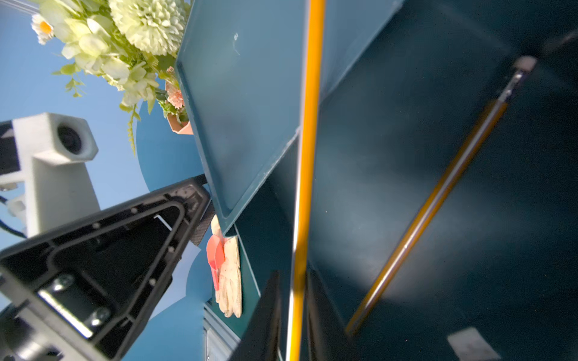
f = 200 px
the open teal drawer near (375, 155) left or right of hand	right
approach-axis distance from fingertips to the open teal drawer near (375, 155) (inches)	2.8
